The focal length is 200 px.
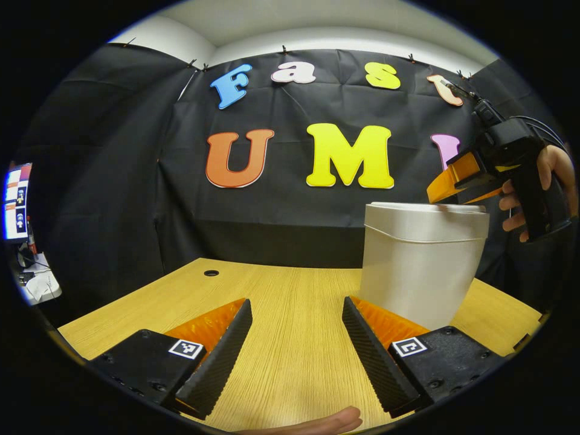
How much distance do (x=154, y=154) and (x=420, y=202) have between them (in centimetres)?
117.5

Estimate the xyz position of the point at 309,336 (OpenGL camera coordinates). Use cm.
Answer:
(3.2, -25.2, -29.5)

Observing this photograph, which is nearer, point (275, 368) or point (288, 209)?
point (275, 368)

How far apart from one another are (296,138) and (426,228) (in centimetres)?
65.8

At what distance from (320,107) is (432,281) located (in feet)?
2.71

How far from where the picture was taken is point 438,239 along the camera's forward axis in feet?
0.66

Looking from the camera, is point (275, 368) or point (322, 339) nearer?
point (275, 368)

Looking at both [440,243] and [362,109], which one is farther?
[362,109]

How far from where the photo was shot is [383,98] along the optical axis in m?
0.69

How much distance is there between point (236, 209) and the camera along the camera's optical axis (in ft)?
2.39

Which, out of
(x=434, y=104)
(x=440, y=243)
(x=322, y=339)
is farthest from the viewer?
(x=434, y=104)

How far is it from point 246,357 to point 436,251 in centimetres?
34.1

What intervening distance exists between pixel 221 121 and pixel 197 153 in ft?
0.67

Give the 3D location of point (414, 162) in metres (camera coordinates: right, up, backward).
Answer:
(0.541, 0.278, -0.688)

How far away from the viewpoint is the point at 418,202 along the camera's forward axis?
690 mm

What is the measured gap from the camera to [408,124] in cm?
68.3

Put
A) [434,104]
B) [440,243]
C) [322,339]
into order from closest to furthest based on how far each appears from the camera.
[440,243], [322,339], [434,104]

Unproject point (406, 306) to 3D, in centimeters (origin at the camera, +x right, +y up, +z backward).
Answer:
(17.8, -15.5, -22.8)

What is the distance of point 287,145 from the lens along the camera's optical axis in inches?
28.45

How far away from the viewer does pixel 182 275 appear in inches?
20.82

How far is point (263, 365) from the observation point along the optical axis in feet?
0.69

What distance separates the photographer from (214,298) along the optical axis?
416 millimetres

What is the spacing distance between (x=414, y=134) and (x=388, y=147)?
0.623 feet
